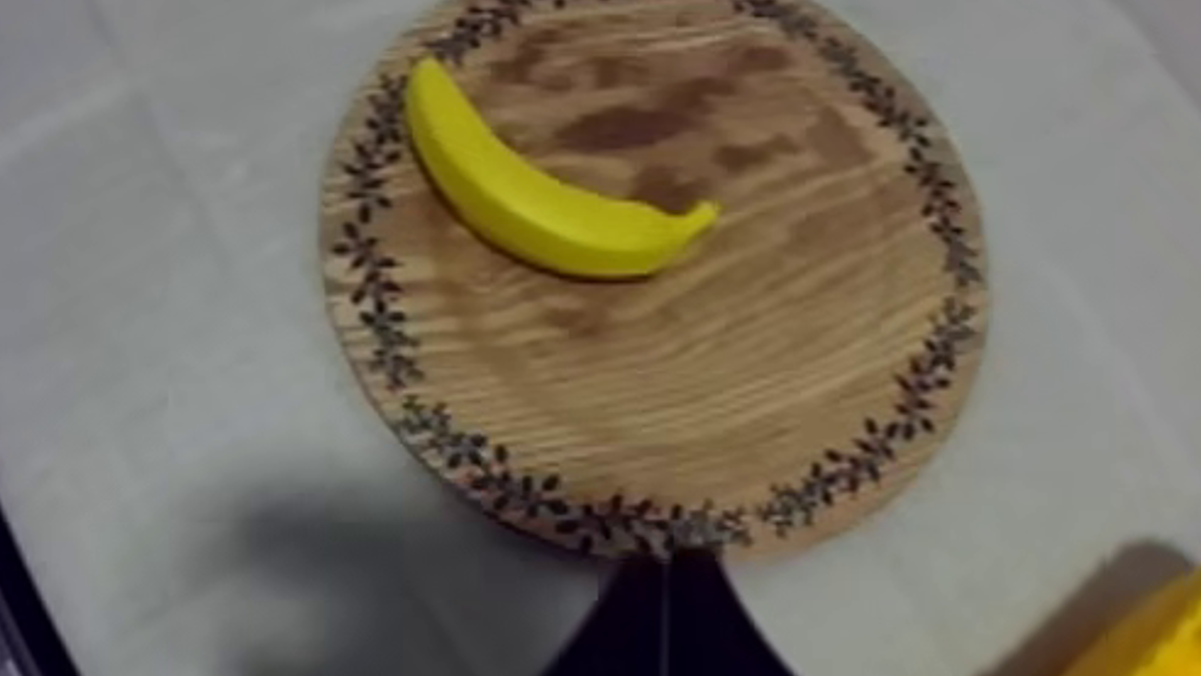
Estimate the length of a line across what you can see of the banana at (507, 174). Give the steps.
Real size ≈ 12.5 cm
Endpoints: (409, 123), (673, 260)
Size in pixels = √((673 - 409)² + (260 - 123)²) = 297 px
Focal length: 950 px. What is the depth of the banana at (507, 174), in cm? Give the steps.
Depth = focal length · real size / size in pixels = 950 · 12.5 / 297 = 40.0 cm
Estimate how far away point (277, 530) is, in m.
0.335
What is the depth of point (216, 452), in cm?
33.7
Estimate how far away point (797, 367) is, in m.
0.407
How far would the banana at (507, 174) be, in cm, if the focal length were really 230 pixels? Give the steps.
Depth = focal length · real size / size in pixels = 230 · 12.5 / 297 = 9.7 cm
